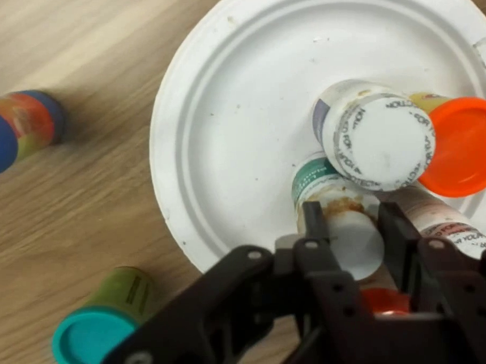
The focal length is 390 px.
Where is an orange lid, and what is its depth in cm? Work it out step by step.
Location: (465, 148)
Edge pixels: (461, 196), (476, 97)
Size in the image = √((476 - 461)² + (196 - 97)²) = 100 px
Real size ≈ 4.9 cm
Depth = focal length × real size / size in the image = 390 × 4.9 / 100 = 19.1 cm
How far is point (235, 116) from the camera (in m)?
0.24
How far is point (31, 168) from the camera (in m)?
0.24
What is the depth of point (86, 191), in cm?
24.7
